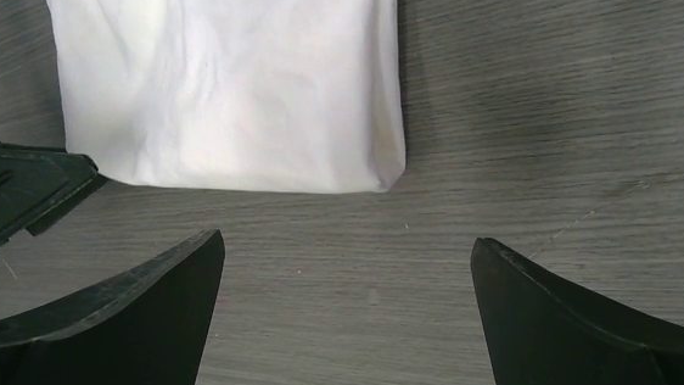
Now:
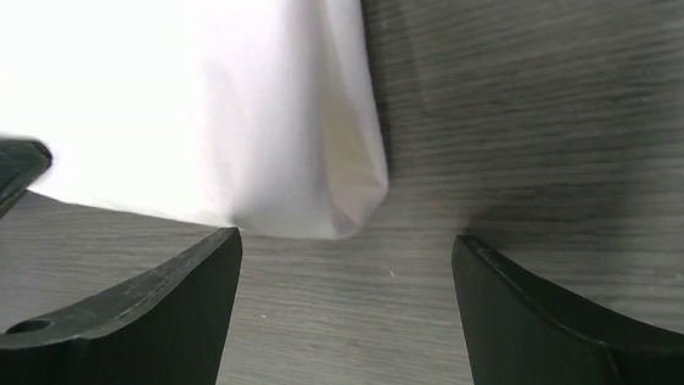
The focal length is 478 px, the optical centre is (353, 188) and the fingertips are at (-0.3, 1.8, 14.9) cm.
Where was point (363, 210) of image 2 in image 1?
[391, 178]
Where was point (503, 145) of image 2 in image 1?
[486, 131]
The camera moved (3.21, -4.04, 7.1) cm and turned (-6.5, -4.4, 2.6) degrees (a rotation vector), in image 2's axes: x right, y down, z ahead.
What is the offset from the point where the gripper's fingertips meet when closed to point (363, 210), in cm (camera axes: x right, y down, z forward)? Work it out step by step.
Match in image 1: (391, 178)
Lens distortion: small
With the camera's turn undone = (391, 178) rotated by (6.5, 4.4, -2.6) degrees = (427, 120)
Disparity in y = 120 − 210 = -90 px
Pixels from centre = 120 − 188 = -68 px
Depth = (focal length × move down − pixels from centre × move ahead) / disparity = (478 × (-4.04) − (-68) × 7.1) / (-90) = (-1931.12 − (-482.8)) / (-90) = -1448.32 / (-90) = 16.1 cm
Right of the camera = (x − centre x) × depth / focal length = (363 − 353) × 16.1 / 478 = 0.3 cm
Down from the camera = (y − centre y) × depth / focal length = (210 − 188) × 16.1 / 478 = 0.7 cm
From the fingertips = (right, down, depth) − fingertips = (0.3, 0.7, 16.1) − (-0.3, 1.8, 14.9) = (0.6, -1.1, 1.2) cm
Would closing now pinch that exact spot? no
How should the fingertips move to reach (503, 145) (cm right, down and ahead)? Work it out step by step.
Match in image 1: (486, 131)
Lens distortion: small
With the camera's turn undone = (486, 131) rotated by (6.5, 4.4, -2.6) degrees = (526, 66)
Disparity in y = 66 − 145 = -79 px
Pixels from centre = 66 − 188 = -122 px
Depth = (focal length × move down − pixels from centre × move ahead) / disparity = (478 × (-4.04) − (-122) × 7.1) / (-79) = (-1931.12 − (-866.2)) / (-79) = -1064.92 / (-79) = 13.5 cm
Right of the camera = (x − centre x) × depth / focal length = (503 − 353) × 13.5 / 478 = 4.2 cm
Down from the camera = (y − centre y) × depth / focal length = (145 − 188) × 13.5 / 478 = -1.2 cm
From the fingertips = (right, down, depth) − fingertips = (4.2, -1.2, 13.5) − (-0.3, 1.8, 14.9) = (4.5, -3.0, -1.4) cm
Would closing now pinch that exact spot? no
